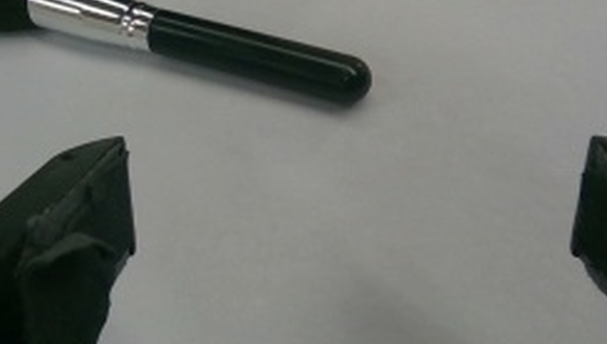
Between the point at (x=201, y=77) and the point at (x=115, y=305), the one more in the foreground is the point at (x=115, y=305).
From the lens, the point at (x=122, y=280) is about sixteen centimetres away.
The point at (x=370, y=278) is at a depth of sixteen centimetres.
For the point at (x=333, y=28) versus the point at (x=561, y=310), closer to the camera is the point at (x=561, y=310).
